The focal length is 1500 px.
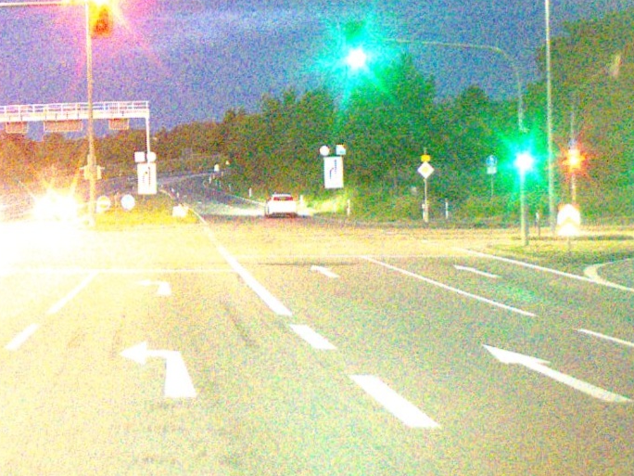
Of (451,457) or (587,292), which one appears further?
(587,292)

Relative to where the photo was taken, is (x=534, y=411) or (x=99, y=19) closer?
(x=534, y=411)

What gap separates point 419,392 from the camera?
12905 mm

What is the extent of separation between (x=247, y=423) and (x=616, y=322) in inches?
452

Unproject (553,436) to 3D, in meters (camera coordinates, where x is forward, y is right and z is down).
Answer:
(10.71, 1.64, 1.32)

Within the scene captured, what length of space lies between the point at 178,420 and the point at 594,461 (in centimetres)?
314

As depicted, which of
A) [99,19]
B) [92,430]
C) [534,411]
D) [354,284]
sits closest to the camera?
[92,430]

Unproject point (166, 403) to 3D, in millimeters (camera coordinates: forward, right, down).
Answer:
(11937, -1205, 1258)

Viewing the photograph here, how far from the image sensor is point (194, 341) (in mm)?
17501

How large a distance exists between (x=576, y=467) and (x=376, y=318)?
1223cm

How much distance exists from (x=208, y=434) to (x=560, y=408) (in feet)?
10.6

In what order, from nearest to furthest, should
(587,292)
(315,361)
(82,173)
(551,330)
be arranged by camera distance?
(315,361), (551,330), (587,292), (82,173)

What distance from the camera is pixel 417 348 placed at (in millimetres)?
17086

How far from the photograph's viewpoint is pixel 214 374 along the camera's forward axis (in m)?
14.2

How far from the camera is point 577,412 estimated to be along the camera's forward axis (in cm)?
1189

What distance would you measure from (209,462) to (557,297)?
59.9 feet

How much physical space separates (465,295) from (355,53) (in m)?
20.0

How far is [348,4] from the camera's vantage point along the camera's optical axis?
149 ft

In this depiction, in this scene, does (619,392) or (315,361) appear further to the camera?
(315,361)

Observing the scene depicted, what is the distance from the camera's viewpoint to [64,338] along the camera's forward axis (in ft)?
58.4

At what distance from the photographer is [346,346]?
56.1 ft

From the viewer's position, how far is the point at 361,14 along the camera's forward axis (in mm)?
45406

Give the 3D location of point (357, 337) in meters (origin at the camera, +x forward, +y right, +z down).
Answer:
(18.42, 0.48, 1.15)
